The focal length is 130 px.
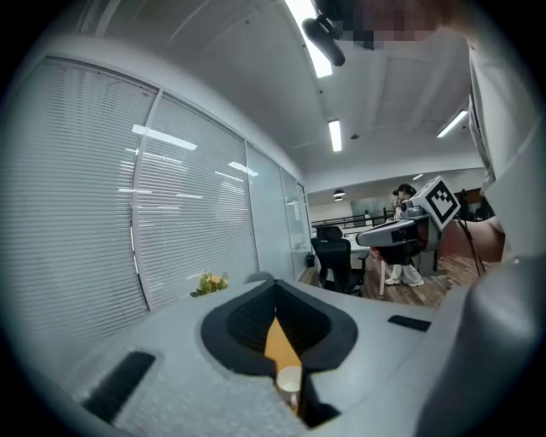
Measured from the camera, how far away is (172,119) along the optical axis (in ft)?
2.315

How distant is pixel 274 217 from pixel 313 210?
4147 mm

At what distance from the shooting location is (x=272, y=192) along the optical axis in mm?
2076

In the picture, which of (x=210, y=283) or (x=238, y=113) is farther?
(x=238, y=113)

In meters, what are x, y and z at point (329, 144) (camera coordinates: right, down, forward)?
(1.727, -2.200, 3.380)

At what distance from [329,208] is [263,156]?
4.429 m

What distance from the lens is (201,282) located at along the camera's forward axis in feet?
1.649

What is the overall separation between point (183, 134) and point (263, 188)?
1199mm

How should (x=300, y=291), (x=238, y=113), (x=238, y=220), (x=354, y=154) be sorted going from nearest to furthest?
(x=300, y=291)
(x=238, y=220)
(x=238, y=113)
(x=354, y=154)

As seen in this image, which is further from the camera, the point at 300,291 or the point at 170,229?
the point at 170,229

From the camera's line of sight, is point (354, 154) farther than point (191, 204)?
Yes

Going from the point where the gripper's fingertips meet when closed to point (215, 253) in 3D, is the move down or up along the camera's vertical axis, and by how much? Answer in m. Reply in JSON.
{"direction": "down", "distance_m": 0.241}

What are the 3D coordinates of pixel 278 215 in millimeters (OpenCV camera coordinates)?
(106, -38, 2153)

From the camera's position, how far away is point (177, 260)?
701 millimetres

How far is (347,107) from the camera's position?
217.9 centimetres

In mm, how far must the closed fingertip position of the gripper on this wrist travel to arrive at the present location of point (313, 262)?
3482

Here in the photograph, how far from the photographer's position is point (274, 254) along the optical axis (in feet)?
5.959

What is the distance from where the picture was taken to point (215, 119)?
1079mm

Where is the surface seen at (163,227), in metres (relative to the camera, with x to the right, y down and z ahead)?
(-0.668, 0.060, 0.653)

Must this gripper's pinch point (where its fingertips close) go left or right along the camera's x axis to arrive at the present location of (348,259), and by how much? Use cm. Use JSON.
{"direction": "right", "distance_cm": 80.6}

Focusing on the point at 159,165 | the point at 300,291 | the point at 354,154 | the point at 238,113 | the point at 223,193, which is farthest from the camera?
the point at 354,154

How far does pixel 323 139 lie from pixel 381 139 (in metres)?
2.072

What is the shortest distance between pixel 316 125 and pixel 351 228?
169.85 inches

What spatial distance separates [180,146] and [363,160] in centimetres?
474.0

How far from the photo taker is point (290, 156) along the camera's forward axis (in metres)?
3.414

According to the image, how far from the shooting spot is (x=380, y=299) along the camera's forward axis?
4.278 feet

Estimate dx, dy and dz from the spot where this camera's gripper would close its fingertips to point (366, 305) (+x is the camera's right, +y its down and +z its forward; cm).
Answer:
(4.3, -0.6, -5.8)
